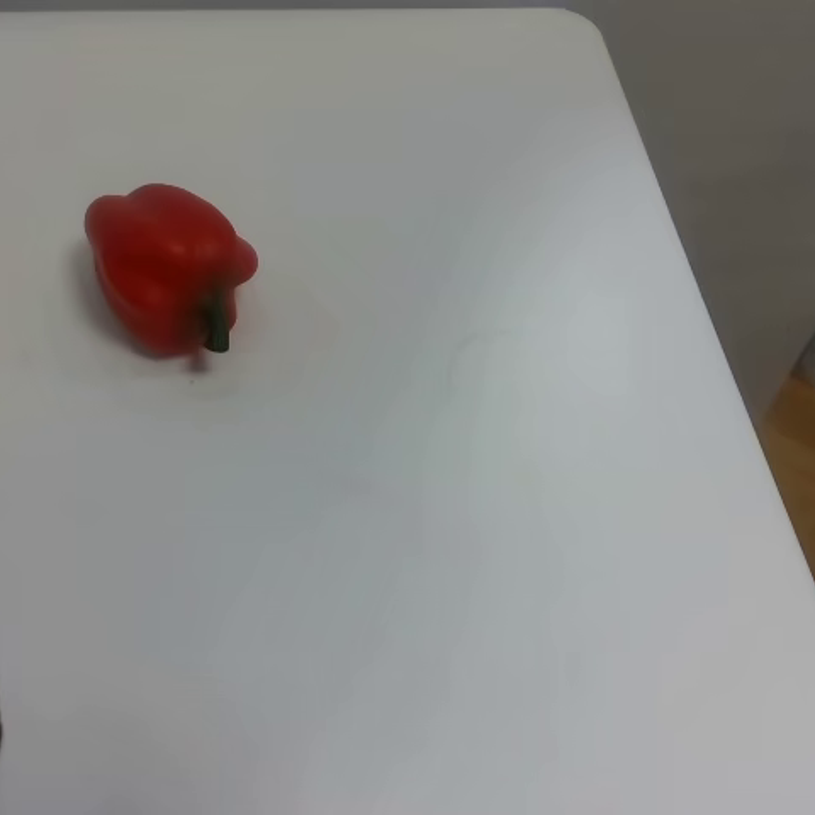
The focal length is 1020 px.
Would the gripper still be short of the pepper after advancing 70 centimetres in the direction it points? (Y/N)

N

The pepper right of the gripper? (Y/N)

N

